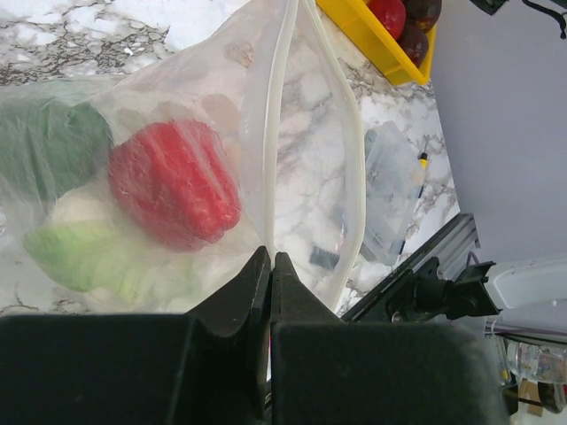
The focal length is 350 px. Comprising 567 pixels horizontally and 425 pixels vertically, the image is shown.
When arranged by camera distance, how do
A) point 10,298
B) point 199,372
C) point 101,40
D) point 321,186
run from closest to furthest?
1. point 199,372
2. point 10,298
3. point 101,40
4. point 321,186

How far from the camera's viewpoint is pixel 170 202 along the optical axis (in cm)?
21.5

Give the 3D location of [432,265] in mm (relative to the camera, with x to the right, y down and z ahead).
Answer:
(298, 98, 702)

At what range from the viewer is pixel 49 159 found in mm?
223

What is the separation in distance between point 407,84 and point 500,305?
0.441 metres

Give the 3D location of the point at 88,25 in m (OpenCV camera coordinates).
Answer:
(-0.182, -0.177, 0.316)

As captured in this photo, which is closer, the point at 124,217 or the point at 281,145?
the point at 124,217

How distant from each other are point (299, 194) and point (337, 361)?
0.448 metres

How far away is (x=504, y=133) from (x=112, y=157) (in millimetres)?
773

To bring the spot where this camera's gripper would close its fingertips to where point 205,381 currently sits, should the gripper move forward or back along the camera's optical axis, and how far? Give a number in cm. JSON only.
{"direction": "back", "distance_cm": 10.5}

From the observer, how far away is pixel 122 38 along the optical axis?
336mm

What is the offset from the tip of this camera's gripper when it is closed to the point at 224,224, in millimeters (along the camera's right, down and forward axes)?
(-34, -14, 79)

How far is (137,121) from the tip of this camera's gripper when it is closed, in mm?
133

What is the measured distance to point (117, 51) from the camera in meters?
0.331

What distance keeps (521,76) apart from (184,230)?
74.2cm

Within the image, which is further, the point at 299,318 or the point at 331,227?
the point at 331,227

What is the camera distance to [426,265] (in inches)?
26.95

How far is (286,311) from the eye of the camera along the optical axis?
8.3cm

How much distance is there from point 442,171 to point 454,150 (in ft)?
0.256

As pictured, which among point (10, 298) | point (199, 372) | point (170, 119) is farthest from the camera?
point (10, 298)

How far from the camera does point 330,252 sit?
51.0 cm

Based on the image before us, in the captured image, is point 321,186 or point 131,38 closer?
point 131,38

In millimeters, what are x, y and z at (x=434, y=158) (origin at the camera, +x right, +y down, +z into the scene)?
(321, -127, 745)

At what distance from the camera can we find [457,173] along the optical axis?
819mm

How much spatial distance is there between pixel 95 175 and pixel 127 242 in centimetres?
4.8

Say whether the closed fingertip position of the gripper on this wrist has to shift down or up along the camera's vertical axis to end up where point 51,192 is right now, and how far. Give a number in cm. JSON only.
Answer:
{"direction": "up", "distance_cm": 3.5}

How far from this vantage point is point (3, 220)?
0.269 meters
